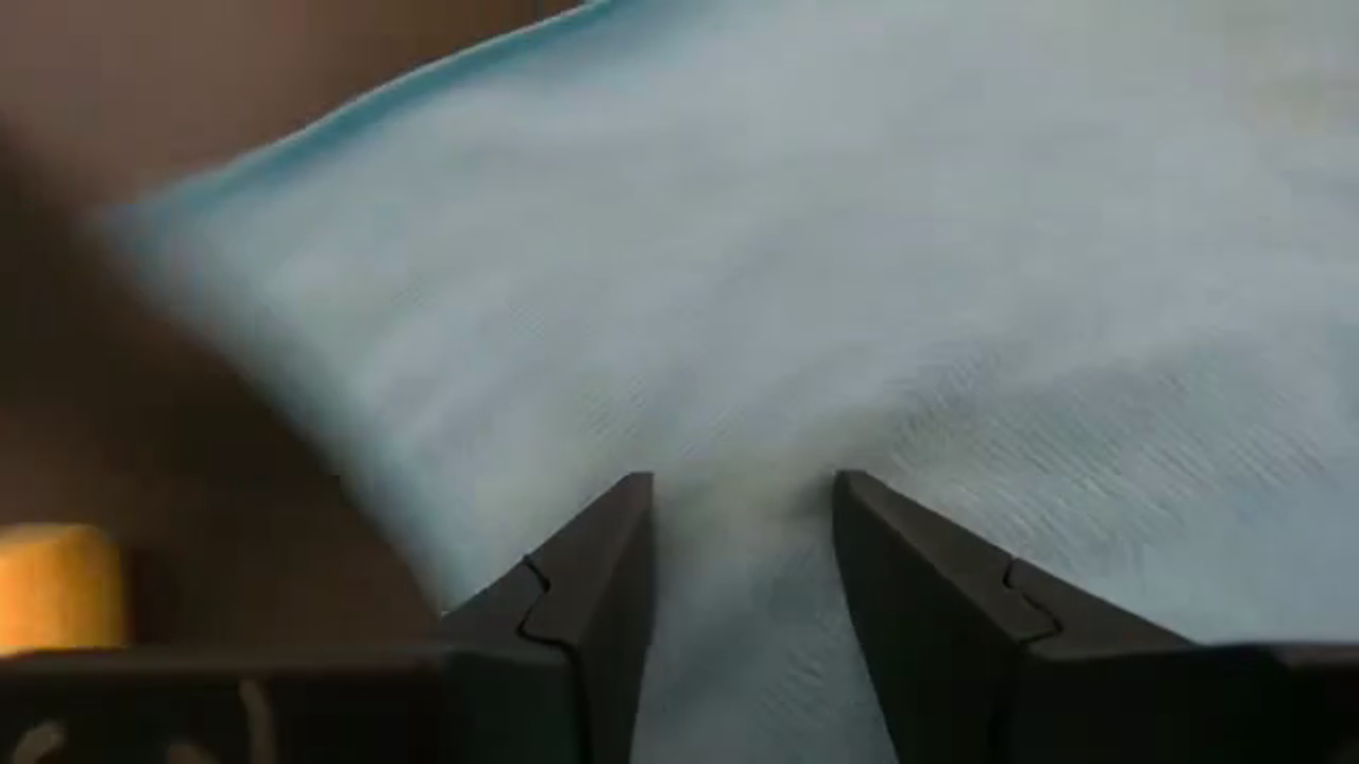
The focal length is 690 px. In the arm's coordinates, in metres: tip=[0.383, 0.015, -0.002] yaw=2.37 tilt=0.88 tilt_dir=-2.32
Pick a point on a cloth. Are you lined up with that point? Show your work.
Cloth: pixel (733, 245)
Spot straight below the gripper: (747, 517)
Error right in the picture: about -0.001 m
Error up in the picture: about 0.054 m
Picture right, in the arm's axes = (cos(yaw), sin(yaw)) = (cos(2.37), sin(2.37)) = (-0.717, 0.697)
Picture up, in the arm's axes = (-sin(yaw), cos(yaw)) = (-0.697, -0.717)
Move = error right * picture right + error up * picture up = -0.001 * (-0.717, 0.697) + 0.054 * (-0.697, -0.717) = (-0.037, -0.039) m
New position = tip + move = (0.383, 0.015) + (-0.037, -0.039) = (0.346, -0.024) m
Distance to move = sqrt((-0.037)^2 + (-0.039)^2) = 0.054 m
Lined up (within 0.02 m)? 0.054 >= 0.02, so no
